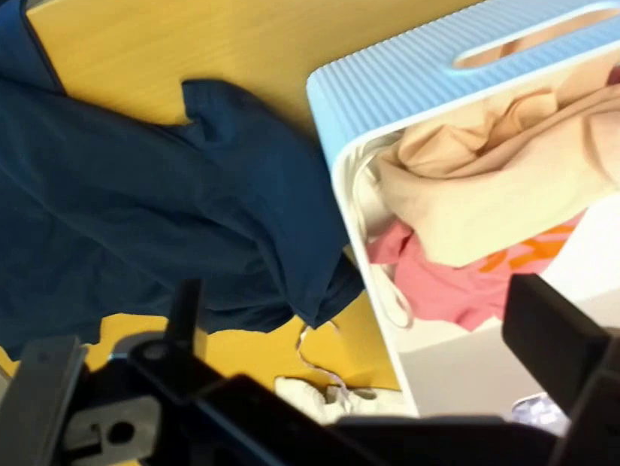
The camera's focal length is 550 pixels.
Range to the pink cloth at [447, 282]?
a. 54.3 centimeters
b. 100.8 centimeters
a. 54.3 centimeters
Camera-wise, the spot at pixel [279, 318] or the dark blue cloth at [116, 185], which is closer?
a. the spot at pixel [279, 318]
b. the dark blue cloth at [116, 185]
b. the dark blue cloth at [116, 185]
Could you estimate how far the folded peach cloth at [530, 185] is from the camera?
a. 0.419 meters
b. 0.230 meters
a. 0.419 meters
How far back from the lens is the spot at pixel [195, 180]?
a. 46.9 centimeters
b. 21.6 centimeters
a. 46.9 centimeters
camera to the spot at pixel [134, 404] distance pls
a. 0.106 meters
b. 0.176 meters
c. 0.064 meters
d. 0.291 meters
a. 0.106 meters
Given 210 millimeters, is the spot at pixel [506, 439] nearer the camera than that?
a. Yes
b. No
a. Yes
